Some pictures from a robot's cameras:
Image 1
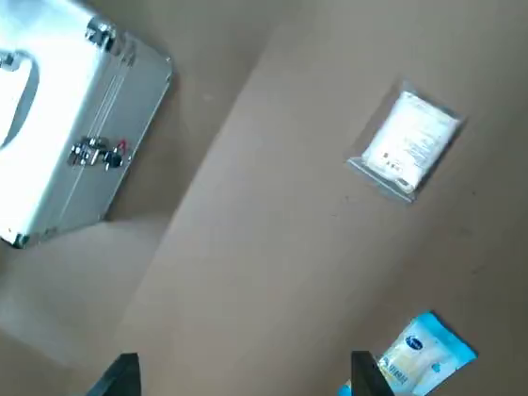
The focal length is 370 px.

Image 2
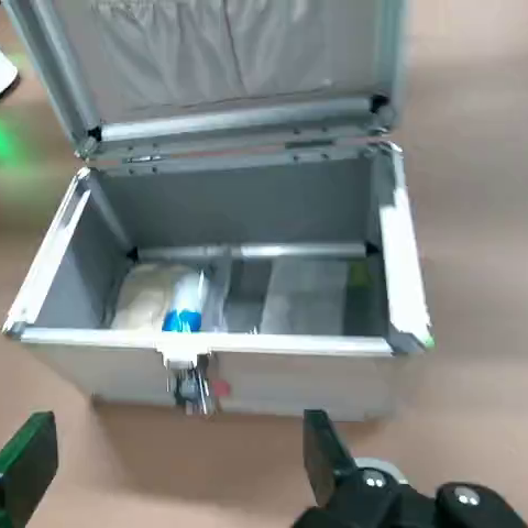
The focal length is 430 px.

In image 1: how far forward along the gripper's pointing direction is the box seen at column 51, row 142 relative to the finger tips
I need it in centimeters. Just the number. 20.9
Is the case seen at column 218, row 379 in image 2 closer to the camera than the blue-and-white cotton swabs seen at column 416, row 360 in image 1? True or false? true
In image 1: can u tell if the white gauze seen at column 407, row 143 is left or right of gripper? right
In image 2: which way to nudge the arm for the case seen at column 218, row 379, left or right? right
